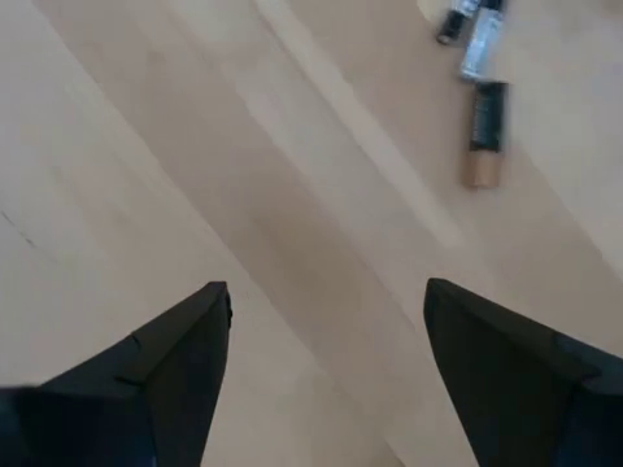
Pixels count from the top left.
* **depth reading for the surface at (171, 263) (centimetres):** 20.0
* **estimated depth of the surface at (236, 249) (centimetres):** 20.2
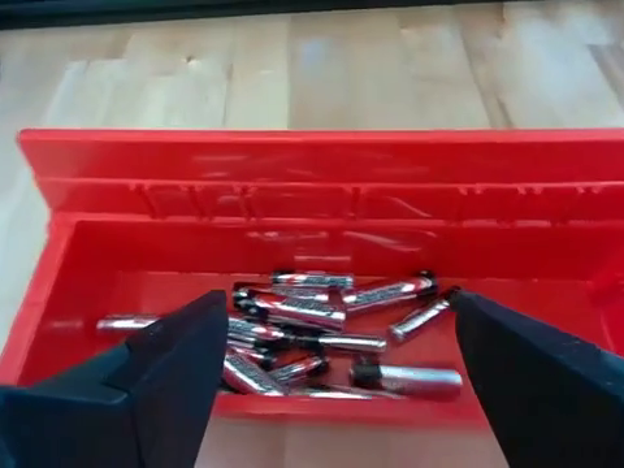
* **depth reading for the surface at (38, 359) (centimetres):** 17.2
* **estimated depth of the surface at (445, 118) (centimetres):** 30.2
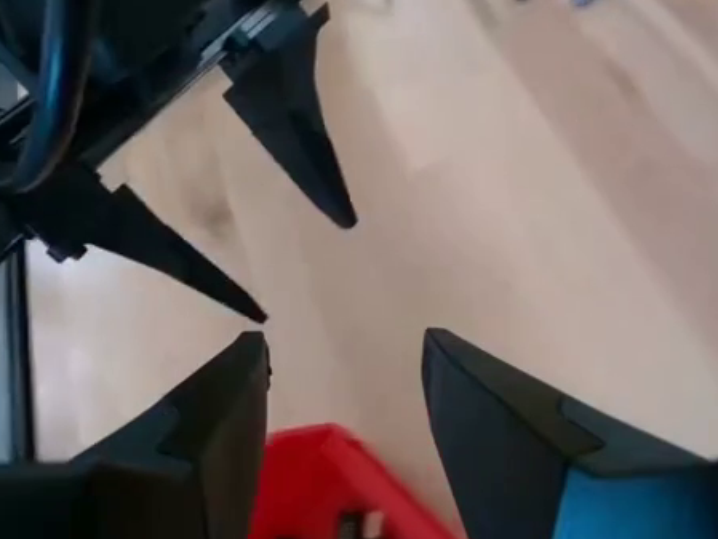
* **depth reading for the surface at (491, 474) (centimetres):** 8.1
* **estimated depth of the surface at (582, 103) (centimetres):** 35.8
